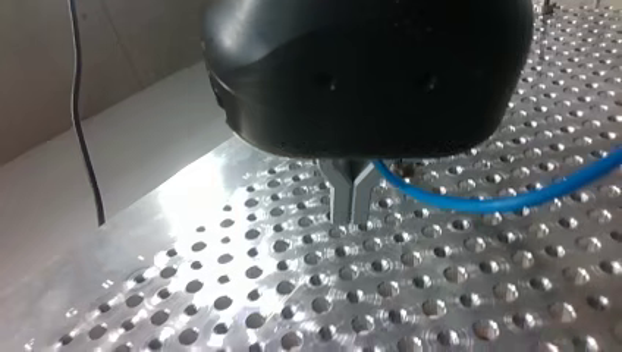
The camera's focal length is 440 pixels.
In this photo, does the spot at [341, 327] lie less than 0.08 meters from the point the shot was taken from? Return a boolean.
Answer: false
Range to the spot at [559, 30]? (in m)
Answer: 0.37 meters
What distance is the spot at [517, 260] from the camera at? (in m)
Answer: 0.19 meters
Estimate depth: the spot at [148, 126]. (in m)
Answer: 2.10 meters
